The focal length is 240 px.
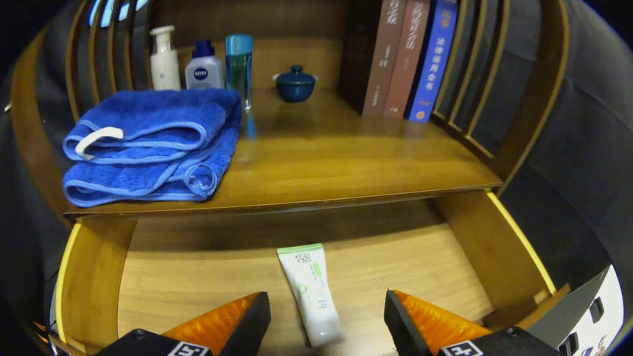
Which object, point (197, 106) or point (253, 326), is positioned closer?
point (253, 326)

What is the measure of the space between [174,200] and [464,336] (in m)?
0.232

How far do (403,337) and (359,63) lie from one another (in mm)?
393

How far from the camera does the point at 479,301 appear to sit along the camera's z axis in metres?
0.222

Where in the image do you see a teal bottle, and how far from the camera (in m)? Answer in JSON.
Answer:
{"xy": [239, 68], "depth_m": 0.303}

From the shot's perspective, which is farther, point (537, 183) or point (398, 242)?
point (537, 183)

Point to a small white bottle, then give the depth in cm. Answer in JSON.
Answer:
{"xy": [204, 70], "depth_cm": 31.3}

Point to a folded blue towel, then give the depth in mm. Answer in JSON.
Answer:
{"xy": [152, 144], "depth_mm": 177}

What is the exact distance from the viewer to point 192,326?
86 millimetres

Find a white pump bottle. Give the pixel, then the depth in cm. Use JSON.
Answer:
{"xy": [163, 61], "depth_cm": 26.3}

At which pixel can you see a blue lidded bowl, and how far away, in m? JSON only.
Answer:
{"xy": [295, 83], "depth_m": 0.352}

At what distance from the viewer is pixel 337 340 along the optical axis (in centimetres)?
19.6

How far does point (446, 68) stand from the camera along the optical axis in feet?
0.996

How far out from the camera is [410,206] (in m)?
0.356

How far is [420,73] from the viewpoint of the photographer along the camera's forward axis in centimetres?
31.0

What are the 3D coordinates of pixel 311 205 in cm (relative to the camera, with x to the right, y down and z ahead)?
(-0.5, 2.7, 20.6)

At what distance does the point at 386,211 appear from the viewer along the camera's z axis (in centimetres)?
34.5

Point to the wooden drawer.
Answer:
[96,274]

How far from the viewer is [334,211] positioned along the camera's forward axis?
0.340 metres

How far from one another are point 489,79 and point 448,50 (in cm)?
8.3

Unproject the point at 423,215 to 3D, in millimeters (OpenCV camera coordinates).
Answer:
(164, 65, 342)

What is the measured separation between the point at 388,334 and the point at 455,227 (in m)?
0.204

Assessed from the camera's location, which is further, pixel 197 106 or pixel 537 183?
pixel 537 183
